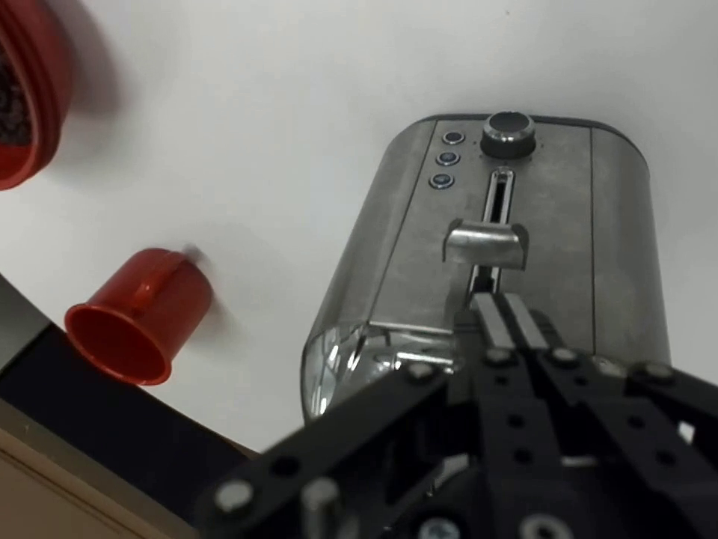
- Camera-to-knob seen at (508, 135) range?
- 10.8 in
- Point (398, 87) — depth?
- 13.0 in
- Give me the range from the camera to point (205, 224).
- 18.1 in
- distance camera point (508, 373)
- 4.7 in
- Need depth of point (93, 431) from the camera.
- 36.7 in
